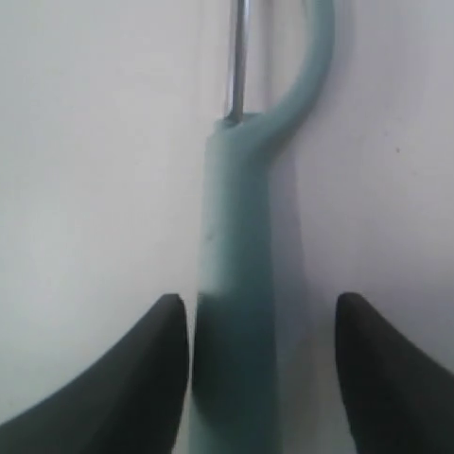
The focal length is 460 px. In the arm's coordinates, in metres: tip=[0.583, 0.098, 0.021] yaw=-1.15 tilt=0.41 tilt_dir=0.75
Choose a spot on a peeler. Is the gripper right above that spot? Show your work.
Peeler: at (238, 236)
Going straight down, the gripper lands at: (253, 330)
Error right in the image ≈ -0.004 m
Error up in the image ≈ 0.024 m
Image right, in the arm's axes = (cos(yaw), sin(yaw)) = (cos(-1.15), sin(-1.15)) = (0.408, -0.913)
Image up, in the arm's axes = (-sin(yaw), cos(yaw)) = (0.913, 0.408)
Move = error right * image right + error up * image up = -0.004 * (0.408, -0.913) + 0.024 * (0.913, 0.408) = (0.020, 0.013) m
New position = tip + move = (0.583, 0.098) + (0.020, 0.013) = (0.603, 0.111) m
Distance to move = sqrt(0.020^2 + 0.013^2) = 0.024 m
Lined up (within 0.02 m)? 0.024 >= 0.02, so no
